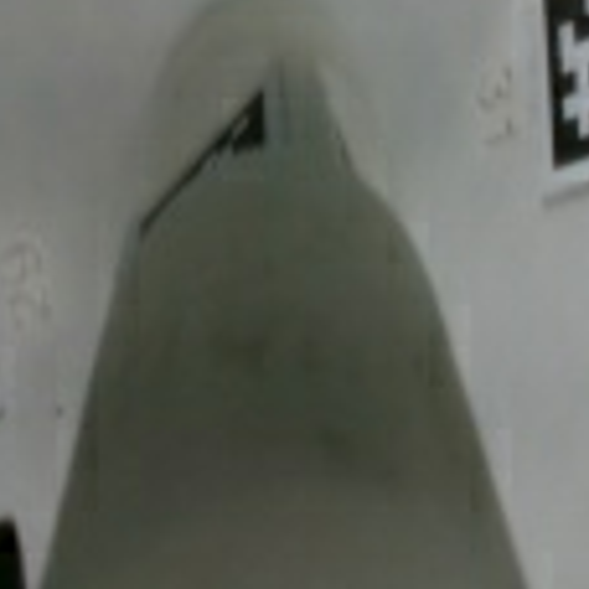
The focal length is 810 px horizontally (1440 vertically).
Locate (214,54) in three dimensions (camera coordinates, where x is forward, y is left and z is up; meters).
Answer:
(0.137, 0.014, 0.023)

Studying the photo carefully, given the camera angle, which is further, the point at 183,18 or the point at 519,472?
the point at 519,472

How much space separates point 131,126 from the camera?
139mm

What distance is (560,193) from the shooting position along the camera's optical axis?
0.15m

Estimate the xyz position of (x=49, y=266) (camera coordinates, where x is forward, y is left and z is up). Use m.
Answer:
(0.143, 0.042, 0.003)

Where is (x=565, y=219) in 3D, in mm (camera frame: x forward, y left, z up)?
(149, -50, 8)

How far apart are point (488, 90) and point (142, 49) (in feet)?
0.20

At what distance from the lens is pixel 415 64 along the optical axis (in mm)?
140

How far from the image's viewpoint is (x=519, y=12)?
140 mm

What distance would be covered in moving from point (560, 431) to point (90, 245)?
9.0 centimetres

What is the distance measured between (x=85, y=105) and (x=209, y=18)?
22 millimetres

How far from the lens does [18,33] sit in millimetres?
134

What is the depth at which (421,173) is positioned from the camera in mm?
145

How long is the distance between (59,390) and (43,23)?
3.7 cm

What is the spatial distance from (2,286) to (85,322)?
1.4 cm

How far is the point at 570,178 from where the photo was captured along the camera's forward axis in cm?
14.7

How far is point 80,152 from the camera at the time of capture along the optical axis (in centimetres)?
13.9

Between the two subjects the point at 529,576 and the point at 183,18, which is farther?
the point at 529,576

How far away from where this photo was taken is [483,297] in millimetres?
151

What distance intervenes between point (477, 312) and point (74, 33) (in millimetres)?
77
